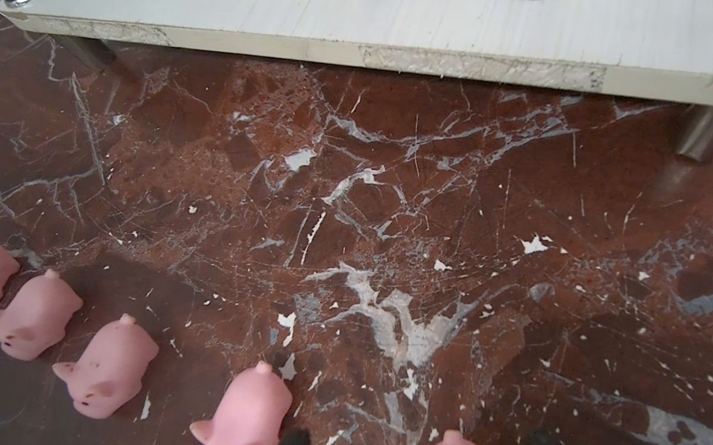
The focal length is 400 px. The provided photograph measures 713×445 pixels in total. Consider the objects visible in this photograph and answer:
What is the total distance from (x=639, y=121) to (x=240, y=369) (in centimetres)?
25.4

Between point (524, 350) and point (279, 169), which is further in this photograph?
point (279, 169)

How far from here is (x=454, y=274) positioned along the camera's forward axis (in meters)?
0.208

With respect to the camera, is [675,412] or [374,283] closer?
[675,412]

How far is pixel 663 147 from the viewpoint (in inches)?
7.70

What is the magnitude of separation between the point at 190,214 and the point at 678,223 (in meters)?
0.286

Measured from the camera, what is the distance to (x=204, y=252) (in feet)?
0.879

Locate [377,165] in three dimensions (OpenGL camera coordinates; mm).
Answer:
(15, 33, -252)

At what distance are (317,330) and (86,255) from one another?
18.0cm

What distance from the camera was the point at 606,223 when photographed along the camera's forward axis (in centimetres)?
19.1

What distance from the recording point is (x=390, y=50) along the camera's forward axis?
7.86 inches

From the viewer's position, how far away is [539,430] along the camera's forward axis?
0.168 m

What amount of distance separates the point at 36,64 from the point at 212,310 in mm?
335

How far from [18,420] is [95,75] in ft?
0.857

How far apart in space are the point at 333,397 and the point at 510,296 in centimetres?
10.0

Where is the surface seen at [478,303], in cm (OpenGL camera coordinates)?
(6.2, -3.9, -19.8)

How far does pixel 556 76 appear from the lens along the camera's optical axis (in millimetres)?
169

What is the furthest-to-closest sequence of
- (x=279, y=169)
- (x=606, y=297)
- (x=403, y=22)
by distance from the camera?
(x=279, y=169) > (x=403, y=22) > (x=606, y=297)

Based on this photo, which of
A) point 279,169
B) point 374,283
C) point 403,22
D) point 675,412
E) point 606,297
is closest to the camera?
point 675,412

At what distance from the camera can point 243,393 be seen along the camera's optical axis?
19.6 cm

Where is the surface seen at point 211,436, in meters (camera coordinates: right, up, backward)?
(-0.063, -0.089, -0.191)

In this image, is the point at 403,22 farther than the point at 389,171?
No

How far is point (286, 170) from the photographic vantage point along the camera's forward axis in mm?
274
